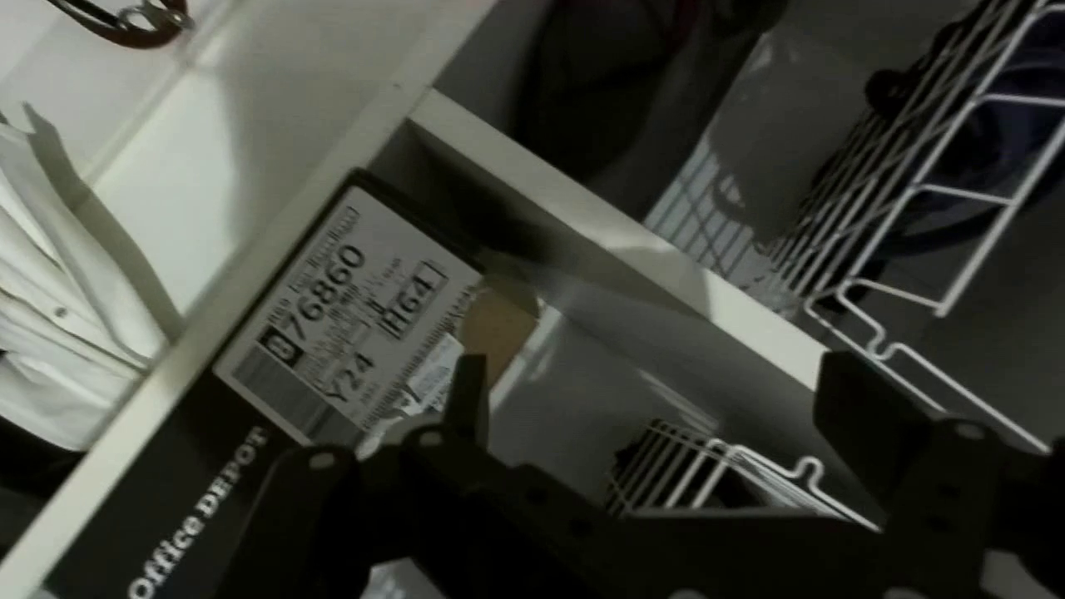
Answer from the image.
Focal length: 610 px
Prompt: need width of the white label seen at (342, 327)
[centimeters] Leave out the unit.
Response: 9.6

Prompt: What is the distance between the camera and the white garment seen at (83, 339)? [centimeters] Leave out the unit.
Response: 51.1

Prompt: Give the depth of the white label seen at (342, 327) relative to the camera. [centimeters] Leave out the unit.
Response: 25.9

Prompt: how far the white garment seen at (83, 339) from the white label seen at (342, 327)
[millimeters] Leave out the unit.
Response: 390

